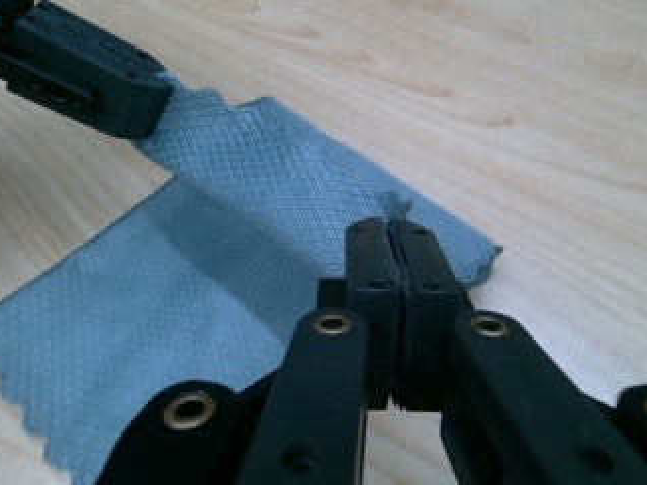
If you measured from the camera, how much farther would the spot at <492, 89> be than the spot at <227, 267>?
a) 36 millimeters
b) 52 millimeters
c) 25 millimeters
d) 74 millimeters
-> a
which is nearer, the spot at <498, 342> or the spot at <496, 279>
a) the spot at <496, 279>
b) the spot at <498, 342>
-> b
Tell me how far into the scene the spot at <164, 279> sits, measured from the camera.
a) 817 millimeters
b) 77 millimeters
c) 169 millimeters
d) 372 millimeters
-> c
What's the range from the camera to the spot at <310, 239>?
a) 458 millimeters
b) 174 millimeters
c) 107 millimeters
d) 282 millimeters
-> c
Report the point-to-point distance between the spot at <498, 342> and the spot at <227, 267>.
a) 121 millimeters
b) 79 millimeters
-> a
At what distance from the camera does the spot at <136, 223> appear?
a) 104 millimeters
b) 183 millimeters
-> b
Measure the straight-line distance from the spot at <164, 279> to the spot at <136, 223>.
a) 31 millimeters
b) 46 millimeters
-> a
